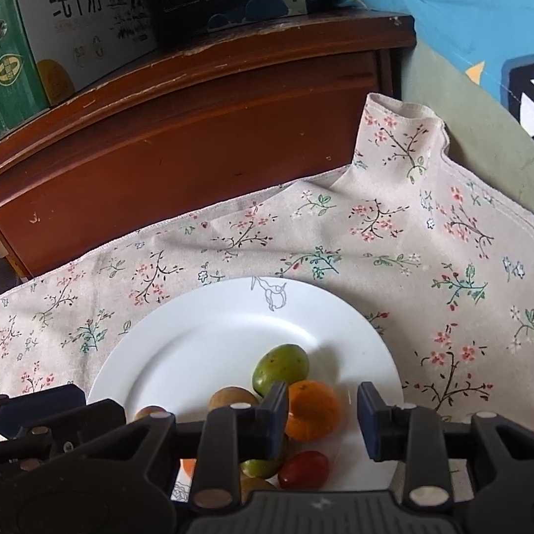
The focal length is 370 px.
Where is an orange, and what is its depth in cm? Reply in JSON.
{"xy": [315, 407], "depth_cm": 17.4}
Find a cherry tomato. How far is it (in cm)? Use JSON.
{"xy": [304, 472], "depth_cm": 16.5}
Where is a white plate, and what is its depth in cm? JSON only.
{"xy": [206, 340], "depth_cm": 24.4}
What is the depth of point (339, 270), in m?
0.266
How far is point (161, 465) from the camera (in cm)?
7.0
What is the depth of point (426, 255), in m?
0.272
